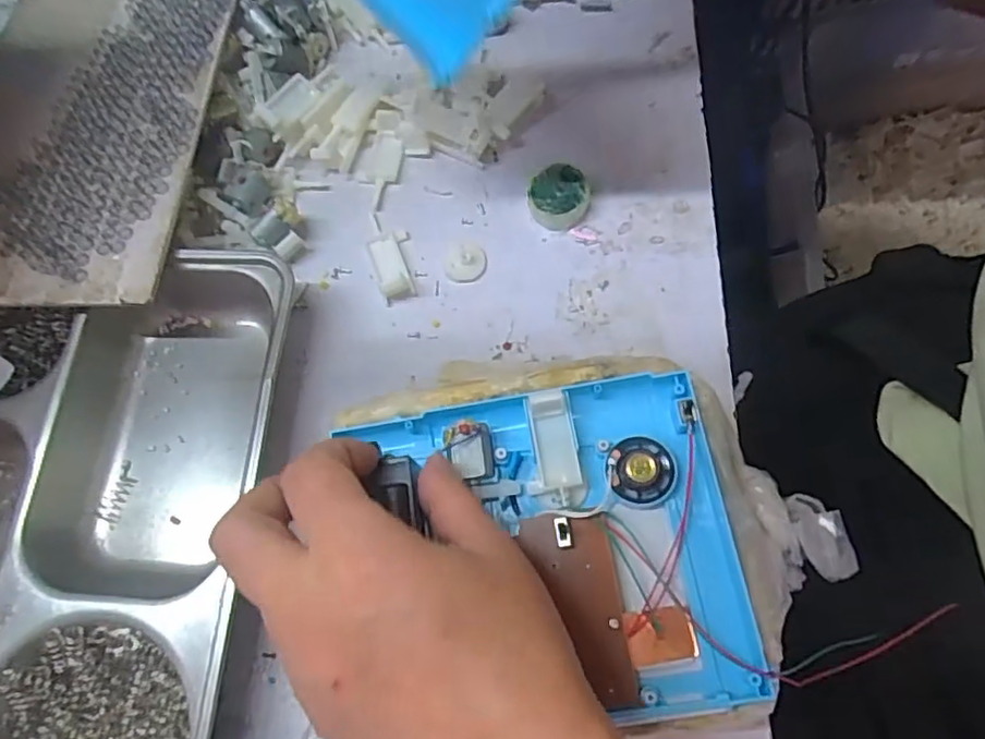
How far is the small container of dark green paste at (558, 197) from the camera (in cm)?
36.5
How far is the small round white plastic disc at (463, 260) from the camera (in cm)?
36.2
